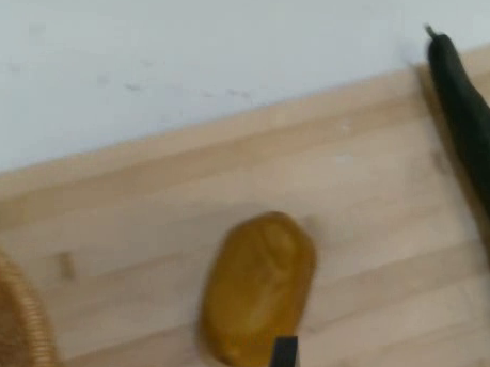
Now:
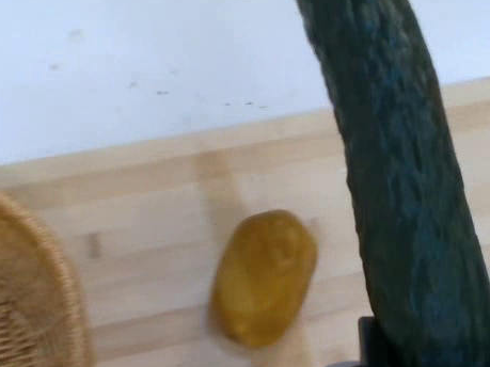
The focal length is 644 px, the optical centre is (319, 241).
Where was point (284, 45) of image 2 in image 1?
[261, 23]
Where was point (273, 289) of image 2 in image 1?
[270, 305]
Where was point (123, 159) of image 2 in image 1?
[91, 165]
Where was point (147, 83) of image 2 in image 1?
[112, 77]
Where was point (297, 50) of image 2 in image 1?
[276, 28]
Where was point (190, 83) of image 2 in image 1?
[160, 74]
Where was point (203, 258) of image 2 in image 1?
[189, 271]
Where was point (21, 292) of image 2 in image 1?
out of view
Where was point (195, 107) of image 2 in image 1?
[168, 100]
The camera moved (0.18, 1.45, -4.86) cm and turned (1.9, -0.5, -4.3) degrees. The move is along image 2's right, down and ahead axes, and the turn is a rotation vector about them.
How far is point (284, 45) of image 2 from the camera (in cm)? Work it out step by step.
Same point in image 1: (261, 23)
Lens distortion: small
Without the rotation = (261, 23) rotated by (-1.9, 0.5, 4.3) degrees = (283, 43)
Parallax in y = 43 - 45 = -2 px, too small to triangulate
Depth by eye ≈ 55.2 cm
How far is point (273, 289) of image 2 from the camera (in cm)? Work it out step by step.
Same point in image 1: (270, 305)
Lens distortion: small
Without the rotation = (270, 305) rotated by (-1.9, 0.5, 4.3) degrees = (270, 323)
Parallax in y = 323 - 289 = 34 px
Pixels from centre = 323 - 241 = 82 px
Depth = (focal length · move down - pixels from centre · move ahead) / parallax = (644 · 1.45 - 82 · (-4.86)) / 34 = (933.8 - (-398.52)) / 34 = 1332.32 / 34 = 39.2 cm
